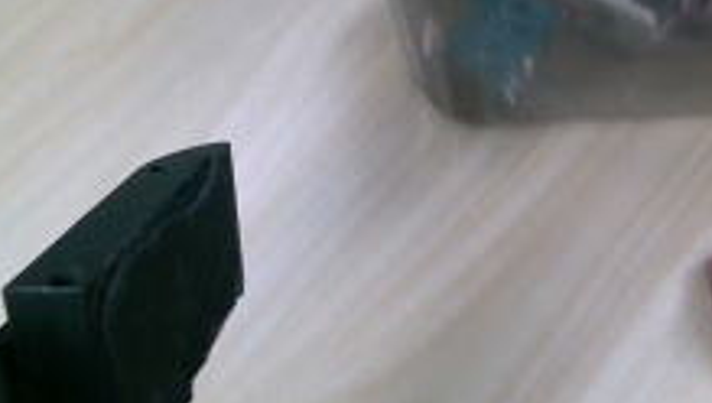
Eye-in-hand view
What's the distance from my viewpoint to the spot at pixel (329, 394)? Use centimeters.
22.7 cm
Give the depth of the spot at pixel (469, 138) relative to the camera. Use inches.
9.7 in
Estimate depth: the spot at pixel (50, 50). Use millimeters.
282 mm
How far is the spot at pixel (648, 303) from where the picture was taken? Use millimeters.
220 mm
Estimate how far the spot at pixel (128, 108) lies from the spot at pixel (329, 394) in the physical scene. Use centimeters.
12.8 cm
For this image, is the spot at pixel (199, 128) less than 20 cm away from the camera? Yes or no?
no
